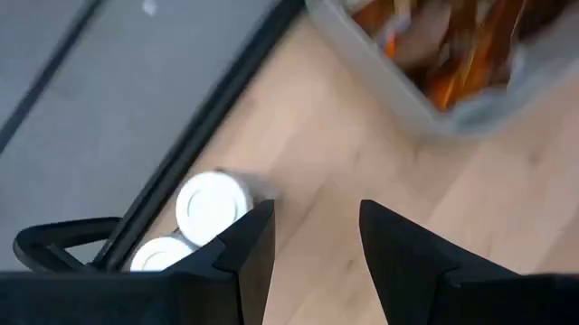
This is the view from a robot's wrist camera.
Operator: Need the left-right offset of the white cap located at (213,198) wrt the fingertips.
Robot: Best guess: 2 inches left.
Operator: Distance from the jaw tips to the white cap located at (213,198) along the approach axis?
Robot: That'd be 2 inches.
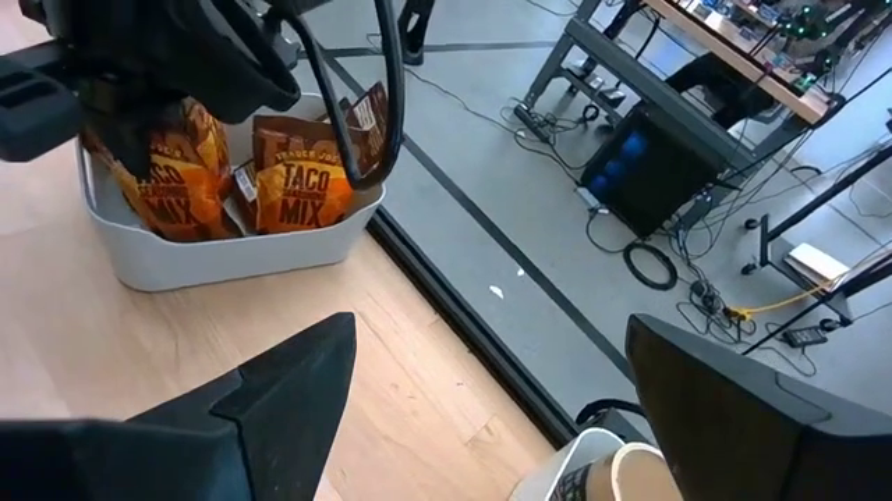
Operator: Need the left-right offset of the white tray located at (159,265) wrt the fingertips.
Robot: Best guess: 8 inches left.
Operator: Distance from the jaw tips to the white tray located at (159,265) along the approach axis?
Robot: That'd be 7 inches.
